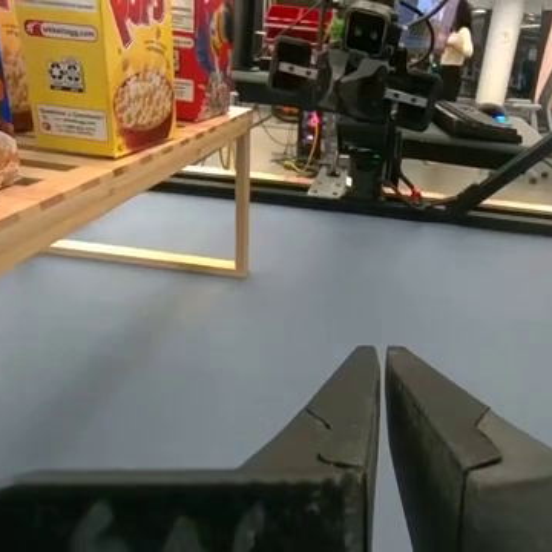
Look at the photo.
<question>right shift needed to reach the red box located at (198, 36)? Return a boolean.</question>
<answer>False</answer>
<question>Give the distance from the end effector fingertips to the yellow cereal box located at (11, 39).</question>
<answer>That's about 25.2 cm.</answer>
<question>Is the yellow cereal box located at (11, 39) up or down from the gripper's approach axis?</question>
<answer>It's up.</answer>
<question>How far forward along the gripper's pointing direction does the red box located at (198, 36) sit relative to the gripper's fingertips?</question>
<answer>About 28.5 cm, forward only.</answer>
